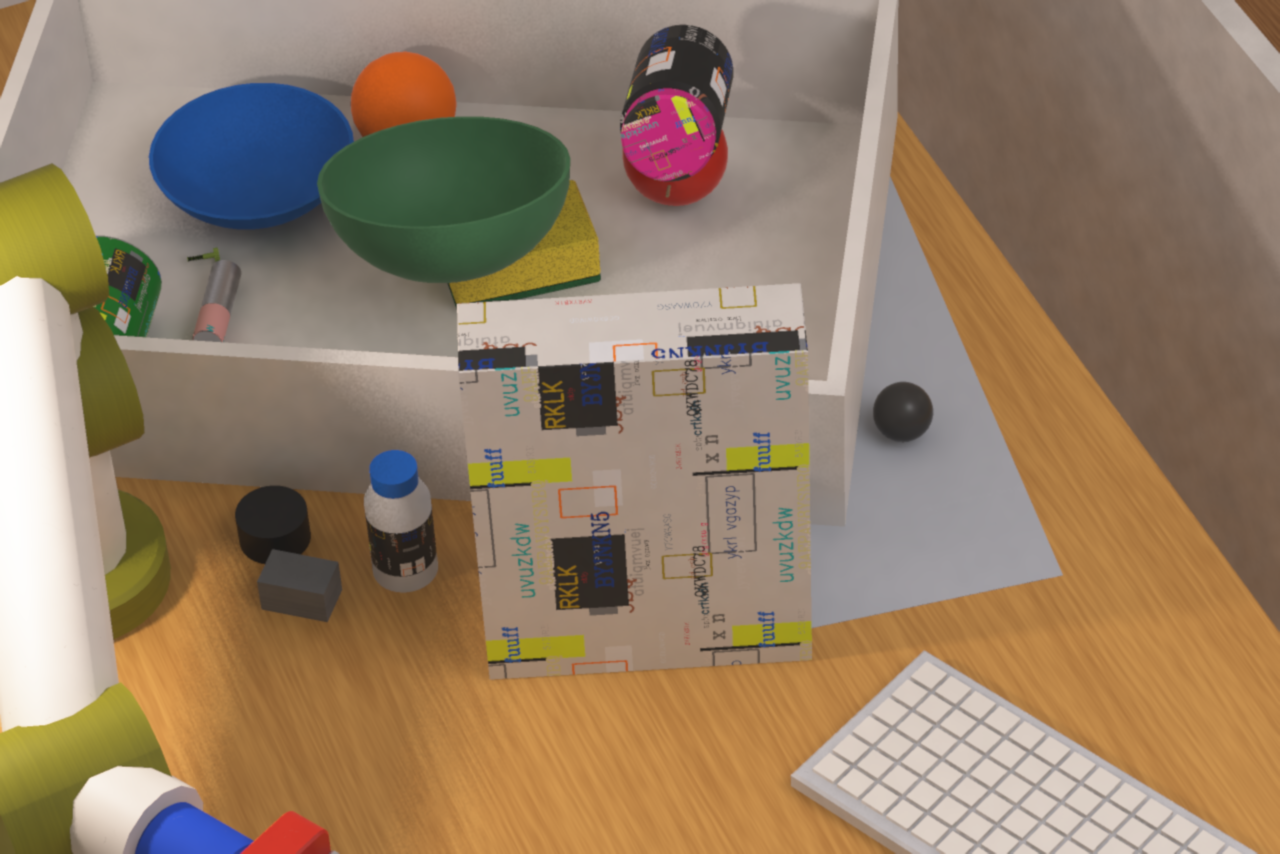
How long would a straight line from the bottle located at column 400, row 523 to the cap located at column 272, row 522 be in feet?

Roughly 0.3 ft in a straight line.

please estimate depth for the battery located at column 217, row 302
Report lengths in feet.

8.8 ft or so.

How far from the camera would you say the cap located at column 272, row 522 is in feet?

Somewhere near 8.4 ft.

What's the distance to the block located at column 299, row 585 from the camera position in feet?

The depth is 8.2 ft.

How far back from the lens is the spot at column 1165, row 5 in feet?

Close to 9.1 ft.

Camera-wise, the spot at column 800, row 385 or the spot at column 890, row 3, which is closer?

The spot at column 800, row 385 is closest.

